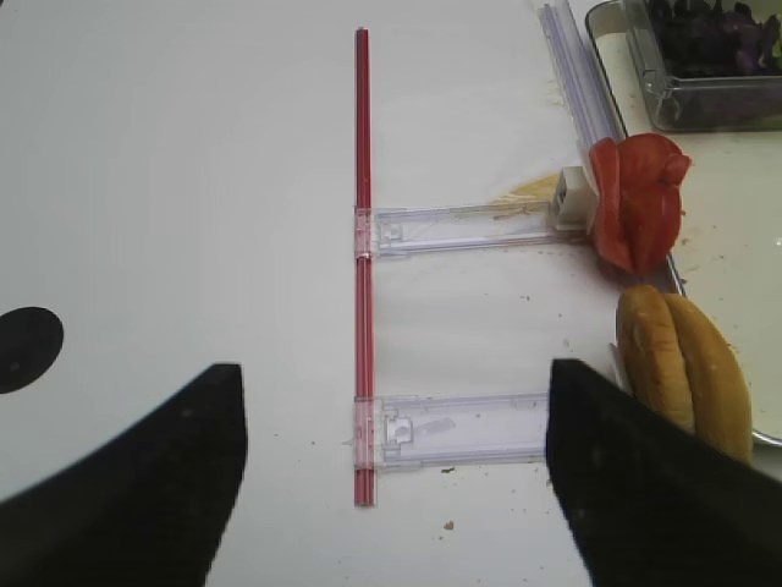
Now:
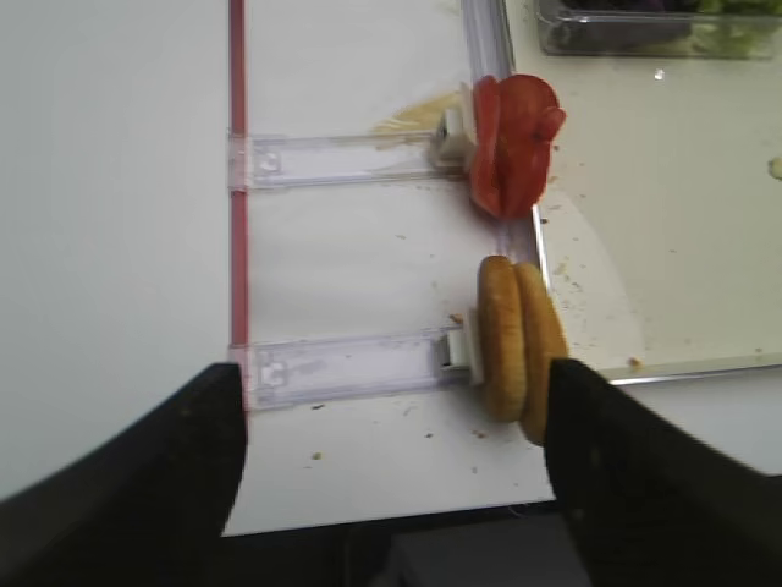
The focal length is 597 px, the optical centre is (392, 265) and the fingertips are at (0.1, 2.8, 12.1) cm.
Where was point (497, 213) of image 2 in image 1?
[628, 266]
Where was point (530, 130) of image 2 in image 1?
[655, 177]
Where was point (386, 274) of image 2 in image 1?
[513, 332]
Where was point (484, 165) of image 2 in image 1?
[609, 215]
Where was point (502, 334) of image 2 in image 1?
[657, 351]
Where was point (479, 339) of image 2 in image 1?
[626, 374]
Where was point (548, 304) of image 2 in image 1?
[705, 319]
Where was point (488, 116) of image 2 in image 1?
[608, 168]
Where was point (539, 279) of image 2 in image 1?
[689, 302]
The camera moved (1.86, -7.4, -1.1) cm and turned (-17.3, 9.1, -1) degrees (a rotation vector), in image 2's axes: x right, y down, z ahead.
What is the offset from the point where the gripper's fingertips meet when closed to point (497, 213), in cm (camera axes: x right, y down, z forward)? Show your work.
Same point in image 1: (628, 266)
Lens distortion: small
With the camera's turn undone = (628, 266) rotated by (17.3, -9.1, 1) degrees = (533, 88)
Shift in y = 88 − 213 = -125 px
Pixels from centre = 88 − 265 = -177 px
Depth = (focal length × move down − pixels from centre × move ahead) / shift = (597 × (-7.4) − (-177) × (-1.1)) / (-125) = (-4417.8 − 194.7) / (-125) = -4612.5 / (-125) = 36.9 cm
Right of the camera = (x − centre x) × depth / focal length = (497 − 392) × 36.9 / 597 = 6.5 cm
Down from the camera = (y − centre y) × depth / focal length = (213 − 265) × 36.9 / 597 = -3.2 cm
From the fingertips = (right, down, depth) − fingertips = (6.5, -3.2, 36.9) − (0.1, 2.8, 12.1) = (6.4, -6.0, 24.8) cm
Would the fingertips close on that exact spot? no
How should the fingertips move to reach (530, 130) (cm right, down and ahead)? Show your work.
Same point in image 1: (655, 177)
Lens distortion: small
With the camera's turn undone = (655, 177) rotated by (17.3, -9.1, 1) degrees = (569, -7)
Shift in y = -7 − 130 = -137 px
Pixels from centre = -7 − 265 = -272 px
Depth = (focal length × move down − pixels from centre × move ahead) / shift = (597 × (-7.4) − (-272) × (-1.1)) / (-137) = (-4417.8 − 299.2) / (-137) = -4717 / (-137) = 34.4 cm
Right of the camera = (x − centre x) × depth / focal length = (530 − 392) × 34.4 / 597 = 8.0 cm
Down from the camera = (y − centre y) × depth / focal length = (130 − 265) × 34.4 / 597 = -7.8 cm
From the fingertips = (right, down, depth) − fingertips = (8.0, -7.8, 34.4) − (0.1, 2.8, 12.1) = (7.9, -10.6, 22.3) cm
Would the fingertips close on that exact spot? no
